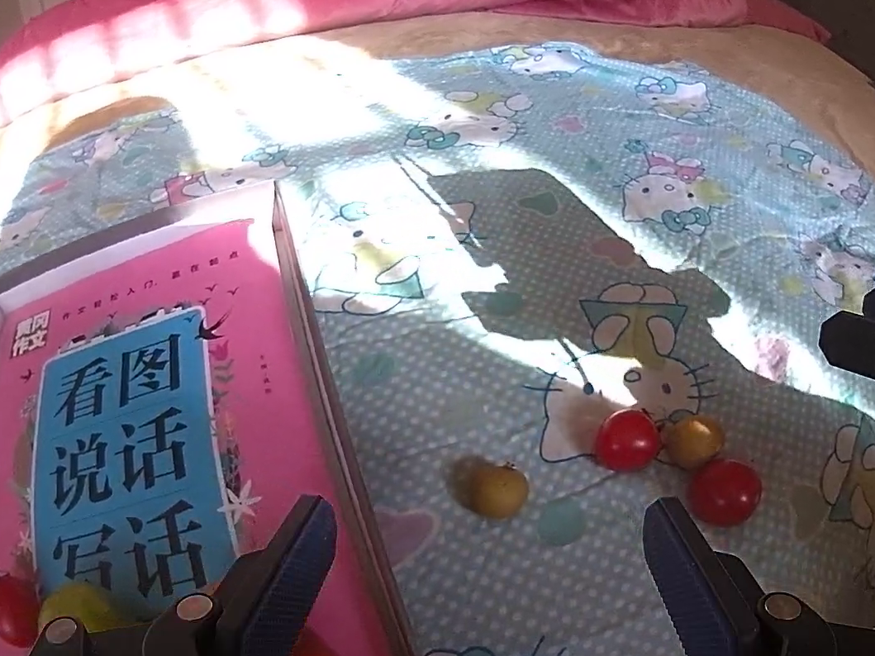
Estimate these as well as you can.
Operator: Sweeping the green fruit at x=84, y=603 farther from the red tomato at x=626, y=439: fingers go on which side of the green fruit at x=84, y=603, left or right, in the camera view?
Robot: right
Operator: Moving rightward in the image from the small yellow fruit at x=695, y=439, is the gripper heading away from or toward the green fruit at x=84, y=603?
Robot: away from
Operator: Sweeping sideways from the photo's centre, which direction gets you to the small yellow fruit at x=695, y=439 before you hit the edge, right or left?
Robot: right
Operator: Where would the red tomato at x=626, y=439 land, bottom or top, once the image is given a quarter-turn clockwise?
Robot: bottom
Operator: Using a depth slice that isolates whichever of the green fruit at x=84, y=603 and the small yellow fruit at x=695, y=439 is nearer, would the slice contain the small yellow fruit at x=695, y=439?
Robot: no
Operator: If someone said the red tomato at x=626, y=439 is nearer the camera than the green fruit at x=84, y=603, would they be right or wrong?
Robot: wrong
